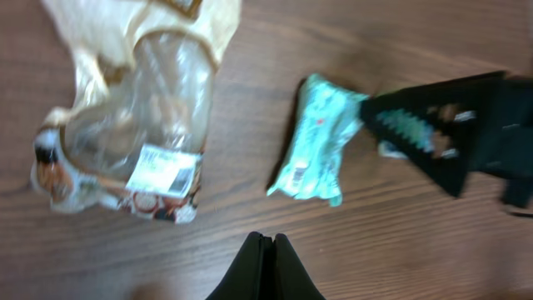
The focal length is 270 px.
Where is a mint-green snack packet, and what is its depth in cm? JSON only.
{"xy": [328, 123], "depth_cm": 25.9}
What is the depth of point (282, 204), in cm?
28.5
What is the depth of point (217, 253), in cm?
26.7
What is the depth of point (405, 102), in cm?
17.0
